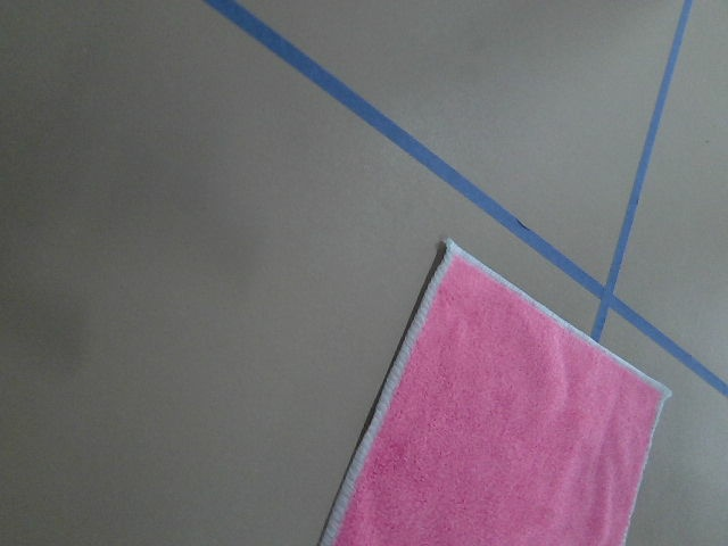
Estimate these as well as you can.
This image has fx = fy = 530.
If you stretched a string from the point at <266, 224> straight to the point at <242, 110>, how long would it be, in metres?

Roughly 0.055 m.

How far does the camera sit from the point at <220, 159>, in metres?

It's about 0.245 m away.

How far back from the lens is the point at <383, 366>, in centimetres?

Looks like 28.9 cm.

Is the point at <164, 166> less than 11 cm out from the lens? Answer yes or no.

No

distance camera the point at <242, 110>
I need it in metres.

Roughly 0.251 m from the viewpoint.

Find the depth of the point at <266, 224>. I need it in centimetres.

Depth: 25.6 cm.

